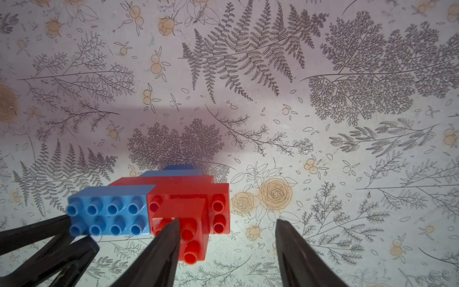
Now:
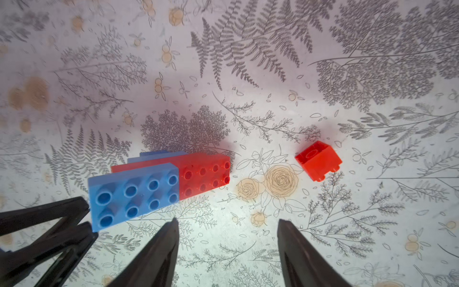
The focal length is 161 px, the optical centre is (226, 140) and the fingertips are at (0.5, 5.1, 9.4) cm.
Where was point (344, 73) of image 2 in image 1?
[334, 88]
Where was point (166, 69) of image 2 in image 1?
[156, 81]
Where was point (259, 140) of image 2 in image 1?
[254, 153]
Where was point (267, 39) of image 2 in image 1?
[261, 53]
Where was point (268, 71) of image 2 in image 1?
[261, 85]
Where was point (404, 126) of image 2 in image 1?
[389, 140]
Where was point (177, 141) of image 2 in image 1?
[168, 155]
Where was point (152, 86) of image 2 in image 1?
[140, 98]
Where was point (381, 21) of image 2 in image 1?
[367, 41]
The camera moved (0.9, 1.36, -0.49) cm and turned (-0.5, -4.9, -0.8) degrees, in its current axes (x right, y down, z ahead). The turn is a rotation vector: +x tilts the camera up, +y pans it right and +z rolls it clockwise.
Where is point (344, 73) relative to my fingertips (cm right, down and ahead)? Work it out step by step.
Same point in image 1: (334, 88)
Lens distortion: small
With the camera's turn undone = (334, 88) rotated by (0.5, 4.9, 0.8) degrees = (356, 85)
Disparity in x = 356 − 344 = 12 px
Pixels from centre = 356 − 226 = 130 px
Depth = (focal length × move right − pixels from centre × move ahead) ÷ disparity = (161 × 0.9 − 130 × (-0.49)) ÷ 12 = (144.9 − (-63.7)) ÷ 12 = 208.6 ÷ 12 = 17.4 cm
Right of the camera ≈ 12.7 cm
Down from the camera ≈ -6.8 cm
Offset = (right, down, depth) − fingertips = (12.7, -6.8, 17.4) − (0.5, 5.1, 9.4) = (12.2, -11.9, 8.0) cm
Is that point where the fingertips would close? no
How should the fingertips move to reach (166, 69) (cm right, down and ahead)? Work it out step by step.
Same point in image 1: (156, 81)
Lens distortion: small, but non-square pixels can throw off triangulation
Depth by eye ≈ 19.8 cm
Right of the camera ≈ -7.4 cm
Down from the camera ≈ -8.1 cm
Offset = (right, down, depth) − fingertips = (-7.4, -8.1, 19.8) − (0.5, 5.1, 9.4) = (-7.9, -13.2, 10.4) cm
Is that point where the fingertips would close? no
